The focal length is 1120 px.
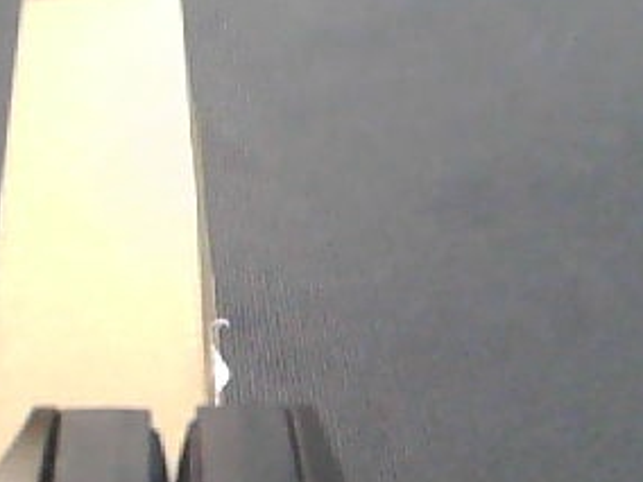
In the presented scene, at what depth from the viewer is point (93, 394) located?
21.3cm

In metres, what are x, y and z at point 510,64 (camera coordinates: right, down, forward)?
(0.096, -0.091, 0.587)

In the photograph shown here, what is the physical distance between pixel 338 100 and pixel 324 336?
0.489 ft

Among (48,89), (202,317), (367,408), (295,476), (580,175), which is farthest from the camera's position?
(580,175)

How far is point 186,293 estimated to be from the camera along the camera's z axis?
24.1cm

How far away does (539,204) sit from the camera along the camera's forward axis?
519mm

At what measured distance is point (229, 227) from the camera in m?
0.498

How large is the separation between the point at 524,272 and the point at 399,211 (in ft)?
0.195

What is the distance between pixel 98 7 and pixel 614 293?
0.254 meters

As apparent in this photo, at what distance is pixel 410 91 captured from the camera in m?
0.569

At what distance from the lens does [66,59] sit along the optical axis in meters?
0.324

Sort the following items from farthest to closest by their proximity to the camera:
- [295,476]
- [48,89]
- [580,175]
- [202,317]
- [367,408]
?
[580,175] > [367,408] > [48,89] > [202,317] > [295,476]

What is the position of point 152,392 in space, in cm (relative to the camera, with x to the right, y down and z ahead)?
(-3.1, 2.8, 20.8)

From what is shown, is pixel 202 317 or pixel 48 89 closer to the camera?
pixel 202 317

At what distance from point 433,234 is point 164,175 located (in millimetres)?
237

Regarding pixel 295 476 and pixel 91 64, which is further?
pixel 91 64

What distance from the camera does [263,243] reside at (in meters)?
0.492

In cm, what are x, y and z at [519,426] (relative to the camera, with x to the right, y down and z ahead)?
(7.2, 6.8, 43.7)

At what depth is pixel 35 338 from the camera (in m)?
0.236

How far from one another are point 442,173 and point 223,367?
168 mm

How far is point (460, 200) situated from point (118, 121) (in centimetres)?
24.7

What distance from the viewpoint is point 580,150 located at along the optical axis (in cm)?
54.4

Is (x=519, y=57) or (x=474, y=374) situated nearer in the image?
(x=474, y=374)
